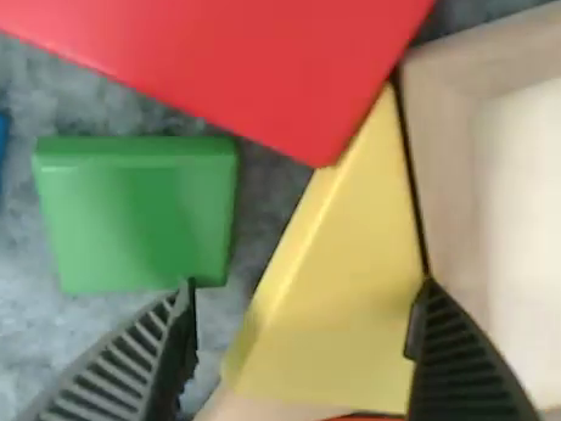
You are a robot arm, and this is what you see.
the surface at 174,153 range from camera (m)	0.097
the yellow triangle @ 338,295 range from camera (m)	0.117
the red triangle @ 218,27 range from camera (m)	0.080
the green square @ 134,213 range from camera (m)	0.103
